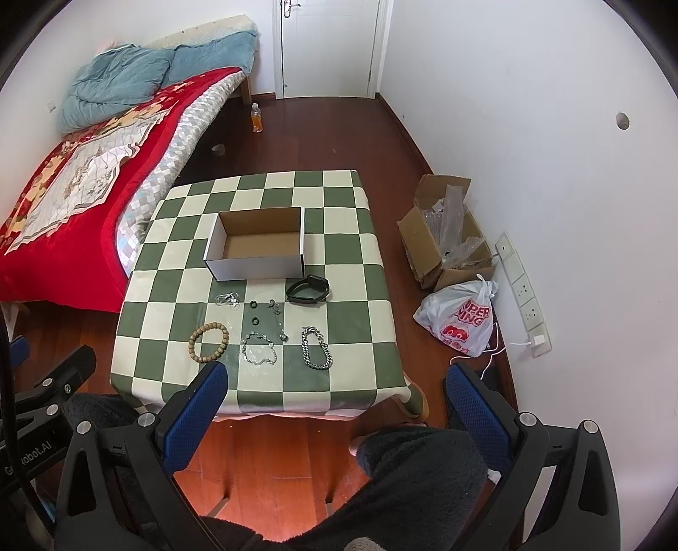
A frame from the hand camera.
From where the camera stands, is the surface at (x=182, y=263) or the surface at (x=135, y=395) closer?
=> the surface at (x=135, y=395)
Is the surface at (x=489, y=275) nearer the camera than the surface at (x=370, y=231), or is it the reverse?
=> the surface at (x=370, y=231)
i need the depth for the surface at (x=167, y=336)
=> 41.6 cm
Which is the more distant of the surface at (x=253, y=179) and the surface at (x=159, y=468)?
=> the surface at (x=253, y=179)
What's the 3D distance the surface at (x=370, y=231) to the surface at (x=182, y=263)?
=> 42.0 cm
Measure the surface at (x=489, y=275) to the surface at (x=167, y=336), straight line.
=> 101.6 cm
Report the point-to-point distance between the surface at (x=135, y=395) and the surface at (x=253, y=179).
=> 58.9 cm
